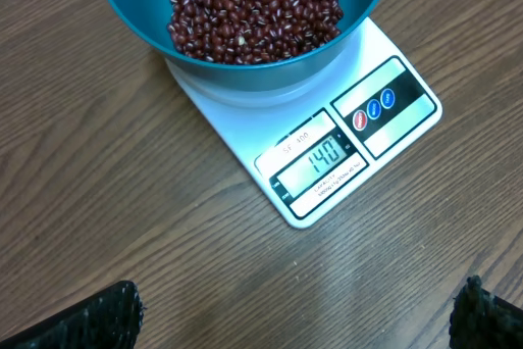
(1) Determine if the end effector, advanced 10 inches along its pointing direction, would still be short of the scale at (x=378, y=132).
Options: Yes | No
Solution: No
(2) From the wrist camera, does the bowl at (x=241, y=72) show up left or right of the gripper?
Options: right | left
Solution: left
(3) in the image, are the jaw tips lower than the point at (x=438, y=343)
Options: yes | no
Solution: no
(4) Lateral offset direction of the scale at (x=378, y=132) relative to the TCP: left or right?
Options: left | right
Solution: right
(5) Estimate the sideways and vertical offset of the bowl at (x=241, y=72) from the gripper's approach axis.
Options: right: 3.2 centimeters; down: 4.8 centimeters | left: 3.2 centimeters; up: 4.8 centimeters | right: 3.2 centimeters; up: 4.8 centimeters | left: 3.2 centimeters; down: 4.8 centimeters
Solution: left: 3.2 centimeters; up: 4.8 centimeters
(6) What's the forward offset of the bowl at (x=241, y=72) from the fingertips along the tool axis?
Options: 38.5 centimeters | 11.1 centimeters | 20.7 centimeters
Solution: 11.1 centimeters
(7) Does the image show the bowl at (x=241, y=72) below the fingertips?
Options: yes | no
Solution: no
